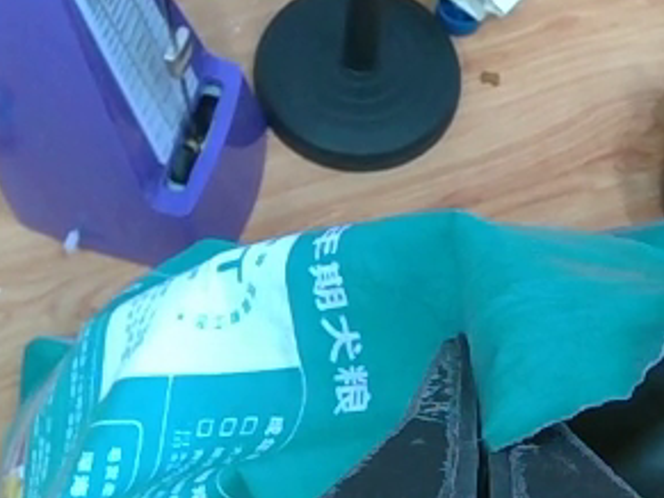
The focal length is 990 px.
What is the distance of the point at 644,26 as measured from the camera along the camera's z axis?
1.826 feet

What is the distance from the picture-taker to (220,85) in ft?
1.542

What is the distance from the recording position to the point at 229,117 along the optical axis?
0.459 meters

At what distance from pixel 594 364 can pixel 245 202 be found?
393 millimetres

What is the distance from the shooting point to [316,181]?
51.9 centimetres

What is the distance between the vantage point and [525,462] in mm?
97

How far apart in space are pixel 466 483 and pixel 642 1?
52.8 cm

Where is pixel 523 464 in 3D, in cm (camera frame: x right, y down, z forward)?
(1.9, 2.1, 9.6)

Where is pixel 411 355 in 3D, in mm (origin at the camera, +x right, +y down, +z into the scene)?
(14, 18, 172)

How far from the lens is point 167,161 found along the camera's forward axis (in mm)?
448

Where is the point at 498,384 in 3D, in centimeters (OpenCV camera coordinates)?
(2.0, 1.6, 11.5)

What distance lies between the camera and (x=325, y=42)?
0.528 metres

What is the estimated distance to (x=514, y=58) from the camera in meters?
0.547

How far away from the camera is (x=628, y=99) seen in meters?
0.539

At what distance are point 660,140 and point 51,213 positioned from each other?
0.317 meters
